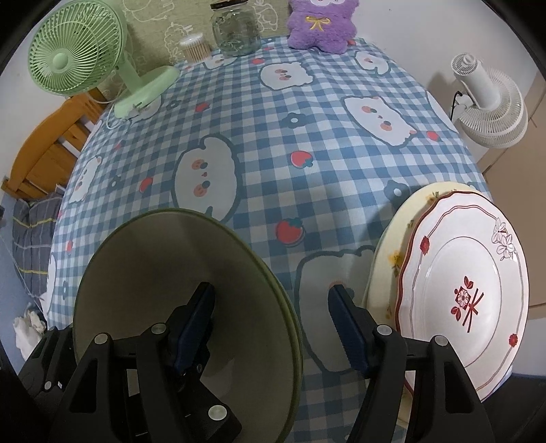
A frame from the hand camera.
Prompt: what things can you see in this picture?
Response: there's a big dark round plate or dish, a couple of stacked lighter plates, a green fan, a white fan, a glass jar, a small whitish ribbed item, a stuffed toy, a wooden chair and a checked tablecloth.

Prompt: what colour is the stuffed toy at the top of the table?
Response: purple

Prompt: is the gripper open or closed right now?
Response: the gripper is open, with its black fingers spread apart.

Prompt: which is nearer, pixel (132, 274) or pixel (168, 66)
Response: It looks like pixel (132, 274) is nearer.

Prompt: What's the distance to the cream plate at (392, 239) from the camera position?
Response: 12.3 cm.

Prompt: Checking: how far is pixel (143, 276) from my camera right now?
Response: About 11.4 cm from the camera.

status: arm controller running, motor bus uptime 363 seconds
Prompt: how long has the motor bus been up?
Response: the motor bus has been up for 363 seconds.

